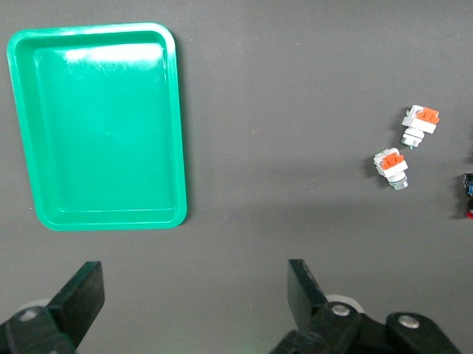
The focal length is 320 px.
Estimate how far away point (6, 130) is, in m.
0.544
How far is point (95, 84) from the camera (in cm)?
51.9
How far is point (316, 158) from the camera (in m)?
0.533
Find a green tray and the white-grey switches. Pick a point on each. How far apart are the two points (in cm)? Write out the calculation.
Green tray: pixel (100, 126), depth ≈ 53.4 cm
White-grey switches: pixel (391, 167), depth ≈ 50.1 cm
Gap in the image plane ≈ 47.9 cm
Depth gap = 53.4 - 50.1 = 3.3 cm
Total distance = sqrt(gap in the image plane^2 + depth gap^2) = sqrt(47.9^2 + 3.3^2) = 48.0 cm
